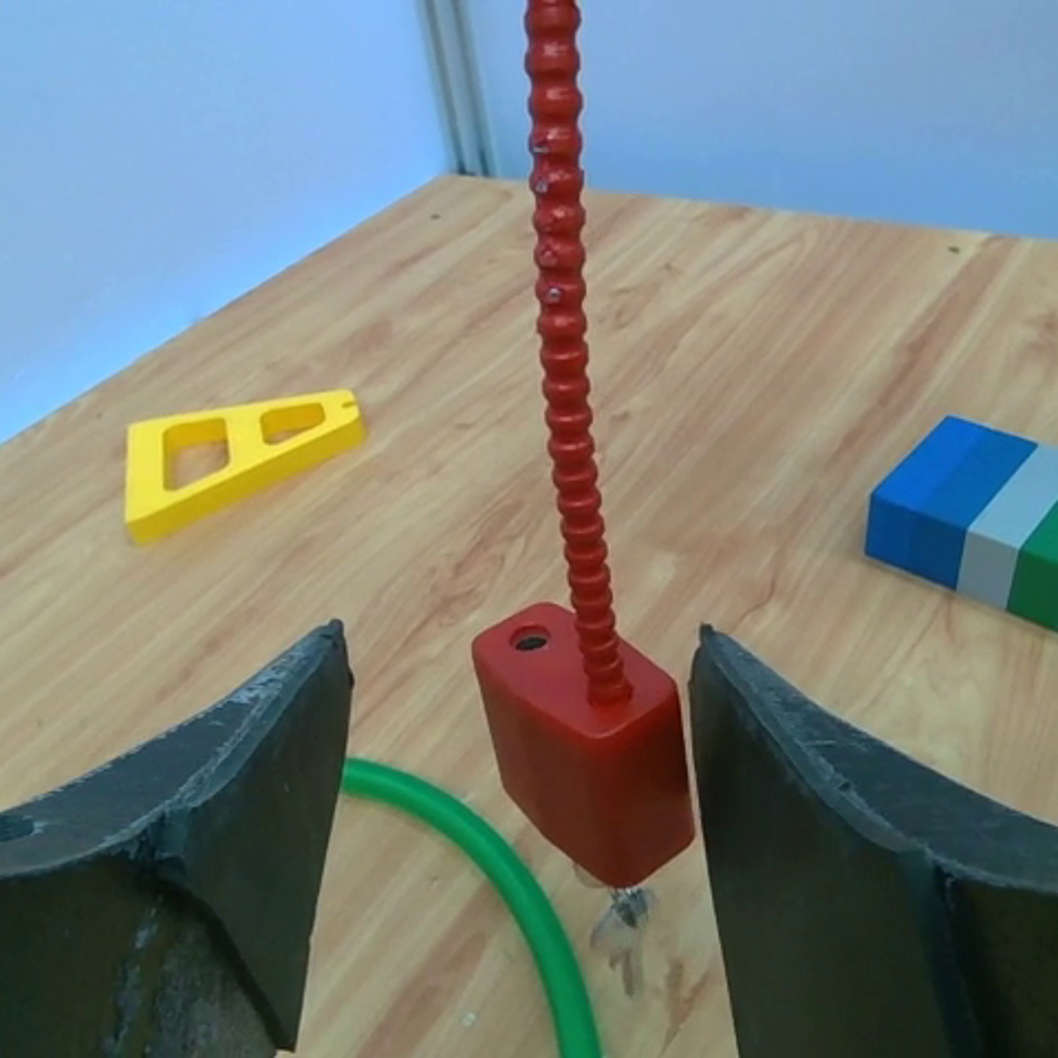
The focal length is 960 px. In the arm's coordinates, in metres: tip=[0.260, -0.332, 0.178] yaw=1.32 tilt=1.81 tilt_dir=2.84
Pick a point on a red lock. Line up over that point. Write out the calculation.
Red lock: at (589, 754)
Going straight down, the gripper lands at: (524, 649)
Error right in the picture ~ 0.010 m
Error up in the picture ~ -0.027 m
Picture right, in the arm's axes = (cos(yaw), sin(yaw)) = (cos(1.32), sin(1.32)) = (0.248, 0.969)
Picture up, in the arm's axes = (-sin(yaw), cos(yaw)) = (-0.969, 0.248)
Move = error right * picture right + error up * picture up = 0.010 * (0.248, 0.969) + (-0.027) * (-0.969, 0.248) = (0.029, 0.003) m
Target = tip + move = (0.260, -0.332) + (0.029, 0.003) = (0.289, -0.329) m
Distance to move = sqrt(0.029**2 + 0.003**2) = 0.029 m
Lined up before moving (within 0.02 m)? 0.029 >= 0.02, so no
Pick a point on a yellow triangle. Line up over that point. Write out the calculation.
Yellow triangle: at (265, 461)
Going straight down, the gripper lands at: (524, 649)
Error right in the picture ~ -0.157 m
Error up in the picture ~ 0.295 m
Picture right, in the arm's axes = (cos(yaw), sin(yaw)) = (cos(1.32), sin(1.32)) = (0.248, 0.969)
Picture up, in the arm's axes = (-sin(yaw), cos(yaw)) = (-0.969, 0.248)
Move = error right * picture right + error up * picture up = -0.157 * (0.248, 0.969) + 0.295 * (-0.969, 0.248) = (-0.325, -0.079) m
Target = tip + move = (0.260, -0.332) + (-0.325, -0.079) = (-0.065, -0.411) m
Distance to move = sqrt((-0.325)**2 + (-0.079)**2) = 0.334 m
Lined up before moving (within 0.02 m)? 0.334 >= 0.02, so no
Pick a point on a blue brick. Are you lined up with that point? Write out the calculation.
Blue brick: at (999, 450)
Going straight down, the gripper lands at: (524, 649)
Error right in the picture ~ 0.167 m
Error up in the picture ~ 0.208 m
Picture right, in the arm's axes = (cos(yaw), sin(yaw)) = (cos(1.32), sin(1.32)) = (0.248, 0.969)
Picture up, in the arm's axes = (-sin(yaw), cos(yaw)) = (-0.969, 0.248)
Move = error right * picture right + error up * picture up = 0.167 * (0.248, 0.969) + 0.208 * (-0.969, 0.248) = (-0.160, 0.213) m
Target = tip + move = (0.260, -0.332) + (-0.160, 0.213) = (0.100, -0.119) m
Distance to move = sqrt((-0.160)**2 + 0.213**2) = 0.266 m
Lined up (within 0.02 m)? 0.266 >= 0.02, so no
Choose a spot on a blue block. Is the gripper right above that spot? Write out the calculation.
Blue block: at (922, 472)
Going straight down, the gripper lands at: (524, 649)
Error right in the picture ~ 0.134 m
Error up in the picture ~ 0.202 m
Picture right, in the arm's axes = (cos(yaw), sin(yaw)) = (cos(1.32), sin(1.32)) = (0.248, 0.969)
Picture up, in the arm's axes = (-sin(yaw), cos(yaw)) = (-0.969, 0.248)
Move = error right * picture right + error up * picture up = 0.134 * (0.248, 0.969) + 0.202 * (-0.969, 0.248) = (-0.163, 0.180) m
Target = tip + move = (0.260, -0.332) + (-0.163, 0.180) = (0.097, -0.152) m
Distance to move = sqrt((-0.163)**2 + 0.180**2) = 0.243 m
Lined up (within 0.02 m)? 0.243 >= 0.02, so no
